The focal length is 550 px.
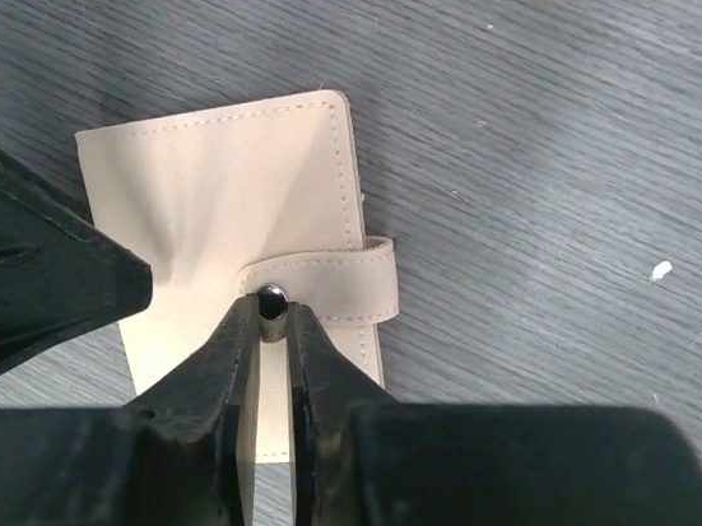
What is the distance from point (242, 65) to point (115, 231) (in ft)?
0.196

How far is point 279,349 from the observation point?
16.2 cm

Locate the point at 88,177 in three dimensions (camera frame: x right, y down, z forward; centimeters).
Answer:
(-7.5, -2.5, 15.0)

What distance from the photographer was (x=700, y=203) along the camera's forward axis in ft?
0.493

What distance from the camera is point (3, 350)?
0.110 meters

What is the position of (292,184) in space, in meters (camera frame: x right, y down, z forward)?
(-0.016, -0.021, 0.148)

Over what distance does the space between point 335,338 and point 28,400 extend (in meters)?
0.119

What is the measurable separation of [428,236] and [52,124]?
11.7 centimetres

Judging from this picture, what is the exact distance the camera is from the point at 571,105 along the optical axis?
0.146 metres

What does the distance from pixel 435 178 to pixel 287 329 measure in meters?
0.057

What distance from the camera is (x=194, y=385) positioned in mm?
87

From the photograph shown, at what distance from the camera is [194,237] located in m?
0.153

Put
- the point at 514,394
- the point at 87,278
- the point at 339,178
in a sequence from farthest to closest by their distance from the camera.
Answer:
the point at 514,394, the point at 339,178, the point at 87,278

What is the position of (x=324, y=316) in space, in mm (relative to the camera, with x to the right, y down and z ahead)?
(-8, 15, 153)

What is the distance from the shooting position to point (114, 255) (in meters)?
0.125

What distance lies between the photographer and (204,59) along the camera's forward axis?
0.148 m

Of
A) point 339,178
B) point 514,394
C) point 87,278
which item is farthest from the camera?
point 514,394

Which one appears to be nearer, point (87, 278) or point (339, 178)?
point (87, 278)

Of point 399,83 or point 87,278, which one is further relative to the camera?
point 399,83

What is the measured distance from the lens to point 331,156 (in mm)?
146

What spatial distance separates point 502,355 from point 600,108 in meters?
0.071

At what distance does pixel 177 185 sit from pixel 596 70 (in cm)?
11.2
